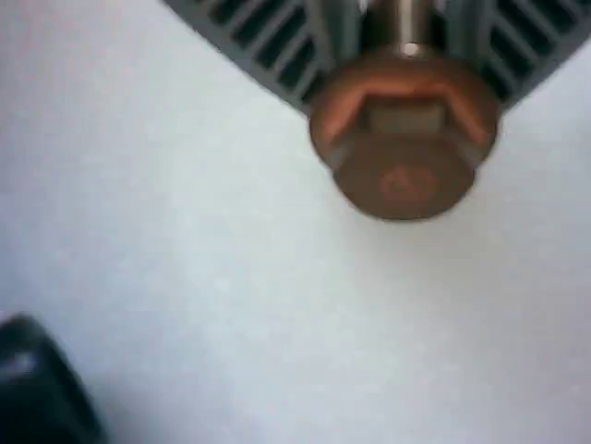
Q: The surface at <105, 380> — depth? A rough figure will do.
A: approximately 0.19 m
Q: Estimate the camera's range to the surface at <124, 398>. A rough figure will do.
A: approximately 0.19 m
